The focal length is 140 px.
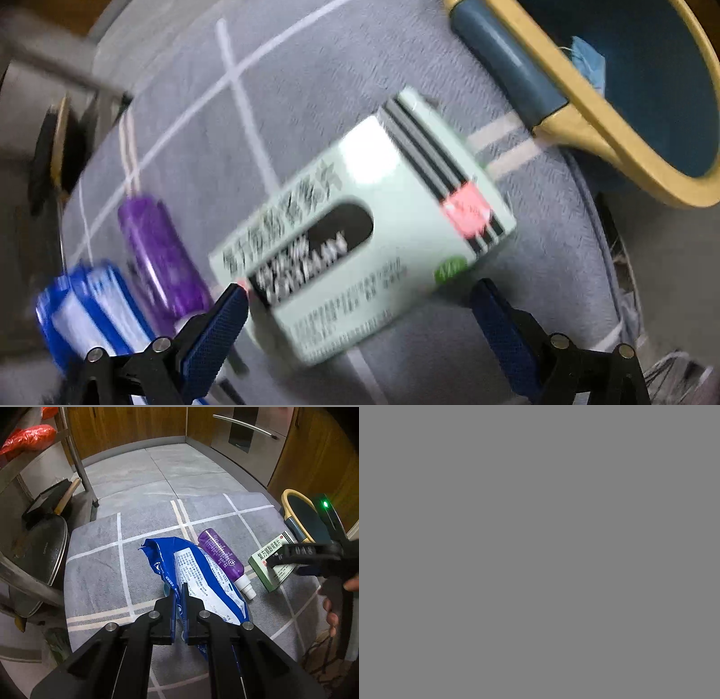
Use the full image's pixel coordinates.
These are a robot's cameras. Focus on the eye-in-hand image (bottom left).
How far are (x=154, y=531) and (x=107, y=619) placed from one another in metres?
0.167

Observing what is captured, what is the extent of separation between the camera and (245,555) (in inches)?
8.76

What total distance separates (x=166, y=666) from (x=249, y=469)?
896 mm

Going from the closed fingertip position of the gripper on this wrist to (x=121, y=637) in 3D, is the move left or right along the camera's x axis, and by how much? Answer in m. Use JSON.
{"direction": "left", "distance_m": 0.031}

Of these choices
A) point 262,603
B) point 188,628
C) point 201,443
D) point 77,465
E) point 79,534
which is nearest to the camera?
point 188,628

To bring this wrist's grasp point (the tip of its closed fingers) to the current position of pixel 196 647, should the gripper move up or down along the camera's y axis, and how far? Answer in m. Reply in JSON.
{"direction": "down", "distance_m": 0.089}

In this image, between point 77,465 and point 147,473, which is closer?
point 77,465

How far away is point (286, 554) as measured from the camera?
0.442 feet

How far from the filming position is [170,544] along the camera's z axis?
145 mm

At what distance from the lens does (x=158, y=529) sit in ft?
0.806

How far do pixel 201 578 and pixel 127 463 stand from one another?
113.1 centimetres

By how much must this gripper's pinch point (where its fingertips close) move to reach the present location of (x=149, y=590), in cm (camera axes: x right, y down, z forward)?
(-4.1, 1.7, 6.2)

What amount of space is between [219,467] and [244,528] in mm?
834

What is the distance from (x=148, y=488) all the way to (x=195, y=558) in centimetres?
67.3

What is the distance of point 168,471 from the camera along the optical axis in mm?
774

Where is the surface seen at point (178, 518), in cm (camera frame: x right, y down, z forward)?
(0.3, -6.8, 25.8)

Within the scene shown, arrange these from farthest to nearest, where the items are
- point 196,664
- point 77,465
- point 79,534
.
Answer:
1. point 77,465
2. point 79,534
3. point 196,664

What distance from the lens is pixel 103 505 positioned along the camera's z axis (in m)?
0.620

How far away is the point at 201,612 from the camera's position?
8.0cm

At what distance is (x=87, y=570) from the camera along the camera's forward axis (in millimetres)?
202

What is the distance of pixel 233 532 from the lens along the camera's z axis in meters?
0.248

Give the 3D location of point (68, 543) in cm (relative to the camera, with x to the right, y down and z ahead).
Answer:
(-26.4, -2.6, 25.4)

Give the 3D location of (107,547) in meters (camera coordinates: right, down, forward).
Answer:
(-0.125, -0.013, 0.226)

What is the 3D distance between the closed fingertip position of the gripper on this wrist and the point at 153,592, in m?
0.073

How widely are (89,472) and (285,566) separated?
1394mm

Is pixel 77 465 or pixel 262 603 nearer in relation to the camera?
pixel 262 603

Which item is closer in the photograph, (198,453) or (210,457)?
(210,457)
